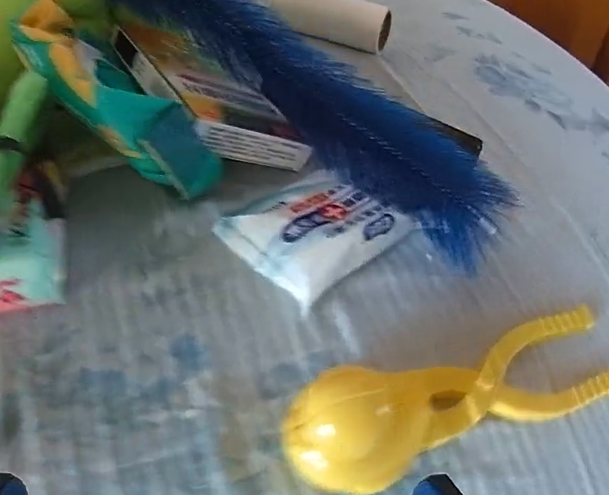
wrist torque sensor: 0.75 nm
Is the surface at (252,485) set back farther from the camera than the surface at (260,89)?
Answer:
no
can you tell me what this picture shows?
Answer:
a bunch of odds and ends, including a yellow plastic scoop-like tool, a fluffy blue feathery thing and some packets, on a table with a pale floral cover.
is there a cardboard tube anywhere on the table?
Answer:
yes, there's a cardboard tube near the top of the picture.
closer to camera: the yellow snowball clamp @ (425,412) or the white wipes packet @ (316,228)?
Answer:
the yellow snowball clamp
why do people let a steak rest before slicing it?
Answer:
resting helps the meat hold onto its juices so less runs out when you cut it.
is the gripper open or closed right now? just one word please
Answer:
open
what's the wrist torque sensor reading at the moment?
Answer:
0.75 nm
